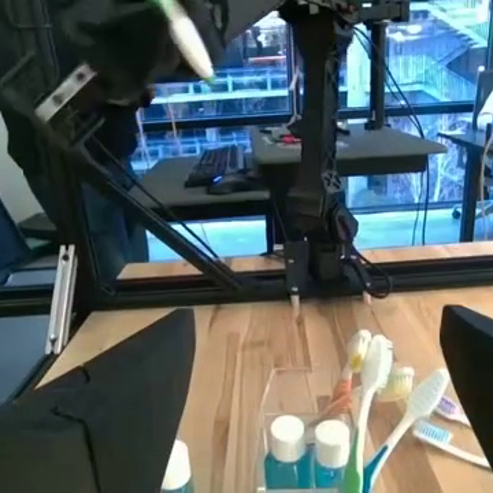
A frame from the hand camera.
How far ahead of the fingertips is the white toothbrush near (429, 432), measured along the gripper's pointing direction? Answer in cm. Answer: 21.3
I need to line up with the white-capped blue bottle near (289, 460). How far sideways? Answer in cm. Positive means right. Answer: -0.7
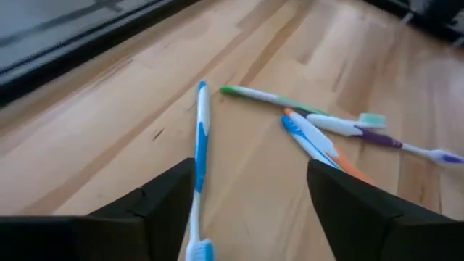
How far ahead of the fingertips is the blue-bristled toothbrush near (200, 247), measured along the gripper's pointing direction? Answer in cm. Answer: 2.0
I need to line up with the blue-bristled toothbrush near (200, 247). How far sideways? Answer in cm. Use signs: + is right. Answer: -3.2
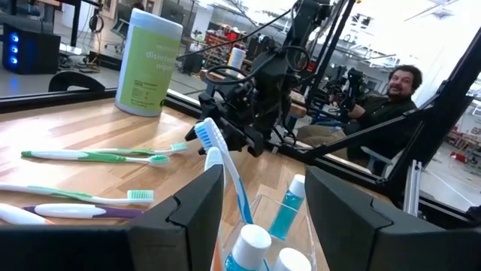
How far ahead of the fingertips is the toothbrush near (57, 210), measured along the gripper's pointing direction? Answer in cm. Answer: 12.8
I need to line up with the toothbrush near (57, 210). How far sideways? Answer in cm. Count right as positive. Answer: -21.7
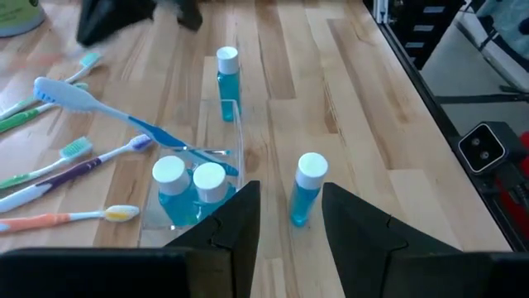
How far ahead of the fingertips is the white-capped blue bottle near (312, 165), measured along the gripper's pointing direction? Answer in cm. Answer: 11.7
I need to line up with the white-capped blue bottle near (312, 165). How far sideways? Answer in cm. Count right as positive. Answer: 3.0
